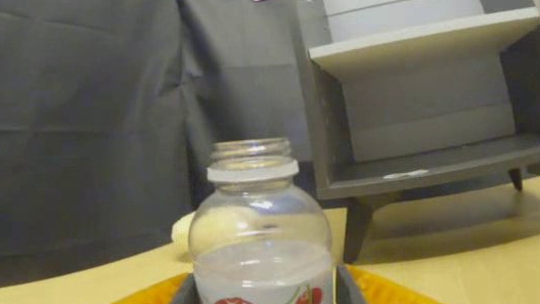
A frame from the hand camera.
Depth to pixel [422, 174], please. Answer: 36.9cm
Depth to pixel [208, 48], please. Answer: 122.3cm
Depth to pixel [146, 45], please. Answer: 118.5cm
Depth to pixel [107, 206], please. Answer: 96.0cm
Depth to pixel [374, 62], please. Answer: 48.1cm
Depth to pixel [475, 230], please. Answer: 44.1cm
